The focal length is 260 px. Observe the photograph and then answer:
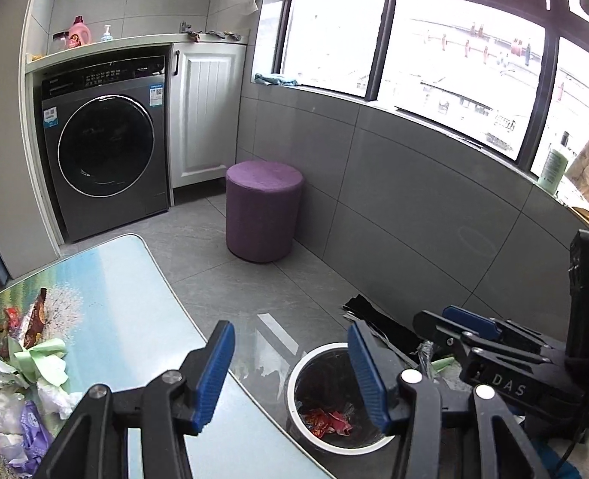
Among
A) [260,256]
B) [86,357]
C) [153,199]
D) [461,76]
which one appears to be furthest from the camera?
[153,199]

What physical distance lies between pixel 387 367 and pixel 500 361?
0.265ft

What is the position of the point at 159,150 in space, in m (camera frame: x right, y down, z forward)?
(-0.650, -0.444, 1.113)

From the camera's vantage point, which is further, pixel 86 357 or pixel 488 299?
pixel 488 299

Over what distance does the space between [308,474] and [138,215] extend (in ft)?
4.467

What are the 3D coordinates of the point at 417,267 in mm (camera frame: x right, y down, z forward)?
(416, 89, 816)

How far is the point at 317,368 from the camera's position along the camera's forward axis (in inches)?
20.51

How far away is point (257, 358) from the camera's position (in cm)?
74.5

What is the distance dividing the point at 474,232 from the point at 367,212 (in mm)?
393

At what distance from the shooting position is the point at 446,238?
27.91 inches

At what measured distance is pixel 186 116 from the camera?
114.6cm

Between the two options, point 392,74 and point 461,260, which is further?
point 392,74

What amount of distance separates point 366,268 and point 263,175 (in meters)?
0.543

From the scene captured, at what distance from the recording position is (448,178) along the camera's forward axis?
65.1 cm

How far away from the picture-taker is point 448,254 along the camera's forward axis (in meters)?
0.716

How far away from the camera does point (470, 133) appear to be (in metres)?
0.679

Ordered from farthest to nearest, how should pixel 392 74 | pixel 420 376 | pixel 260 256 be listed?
1. pixel 260 256
2. pixel 392 74
3. pixel 420 376

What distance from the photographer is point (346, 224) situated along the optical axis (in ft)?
3.318

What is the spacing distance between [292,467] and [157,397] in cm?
20.5

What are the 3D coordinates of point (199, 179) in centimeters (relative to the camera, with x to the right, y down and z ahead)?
(-53.6, -34.8, 140.9)

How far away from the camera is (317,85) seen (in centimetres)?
109.1

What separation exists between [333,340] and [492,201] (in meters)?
0.668

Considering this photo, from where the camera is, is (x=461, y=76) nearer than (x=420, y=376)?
No
